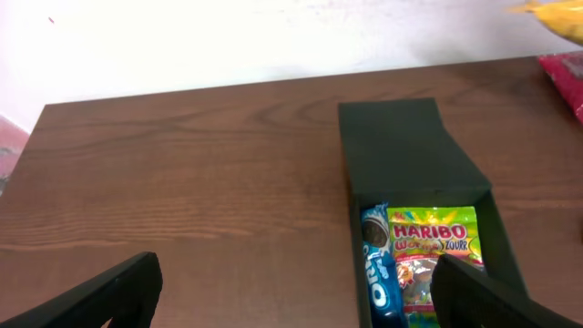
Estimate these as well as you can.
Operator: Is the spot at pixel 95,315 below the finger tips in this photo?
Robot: Yes.
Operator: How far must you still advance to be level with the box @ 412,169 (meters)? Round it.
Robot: Around 0.35 m to go.
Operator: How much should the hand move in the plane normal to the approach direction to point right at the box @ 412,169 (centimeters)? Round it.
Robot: Shift 19 cm right and 14 cm down.
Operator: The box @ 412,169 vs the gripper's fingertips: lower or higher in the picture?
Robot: In the picture, the box @ 412,169 appears higher than the gripper's fingertips.
